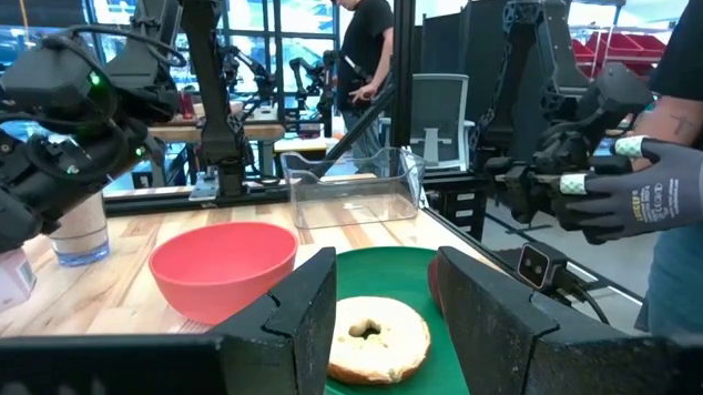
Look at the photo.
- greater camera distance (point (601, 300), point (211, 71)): point (601, 300)
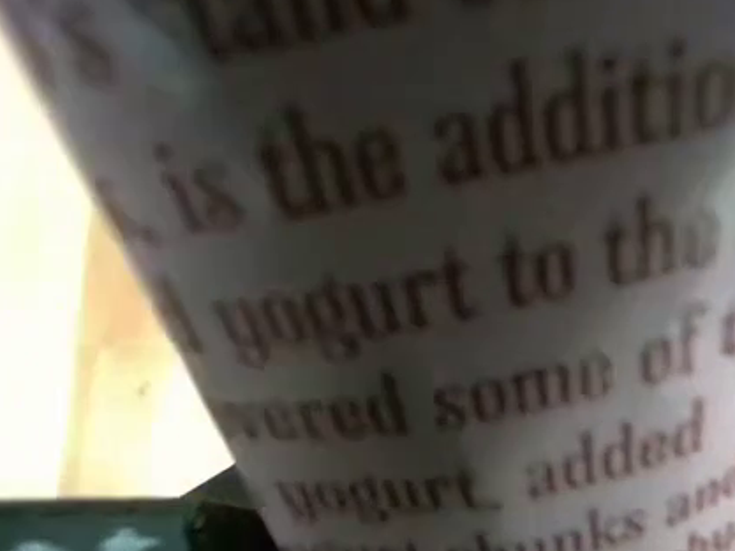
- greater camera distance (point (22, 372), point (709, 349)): point (22, 372)
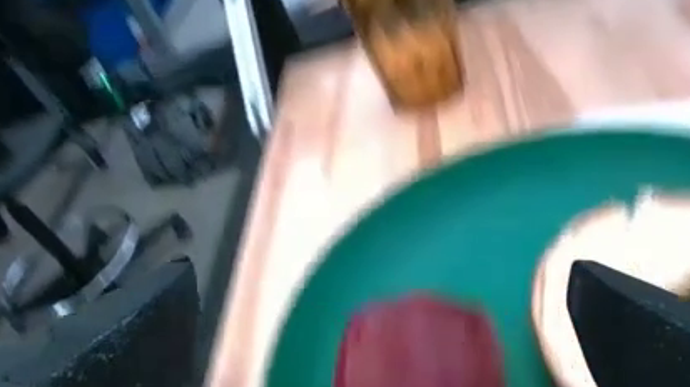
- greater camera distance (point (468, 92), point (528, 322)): point (468, 92)
